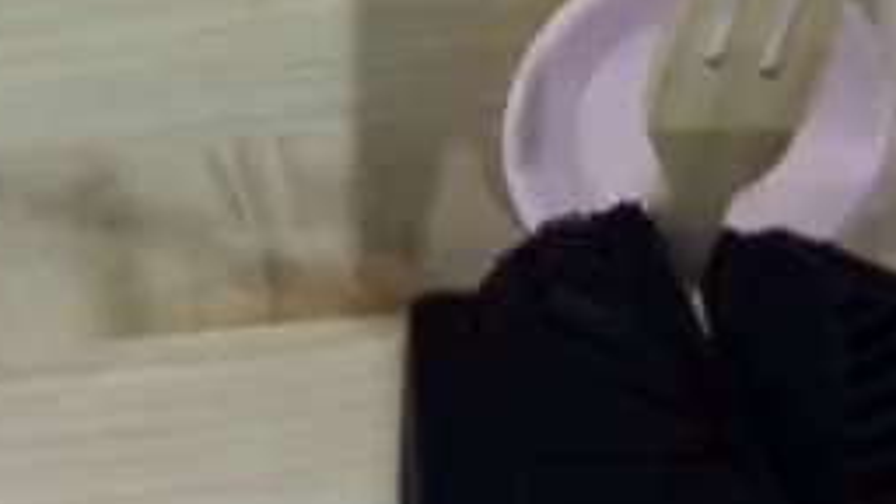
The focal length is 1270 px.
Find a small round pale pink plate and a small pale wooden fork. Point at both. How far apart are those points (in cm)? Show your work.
Small round pale pink plate: pixel (579, 148), depth ≈ 26.5 cm
Small pale wooden fork: pixel (750, 40), depth ≈ 19.7 cm
Difference in the image plane ≈ 2.3 cm
Depth difference = 26.5 - 19.7 = 6.8 cm
Distance = sqrt(difference in the image plane^2 + depth difference^2) = sqrt(2.3^2 + 6.8^2) = 7.2 cm
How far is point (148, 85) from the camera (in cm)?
26.3
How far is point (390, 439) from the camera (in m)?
0.299
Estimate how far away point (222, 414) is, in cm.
29.5
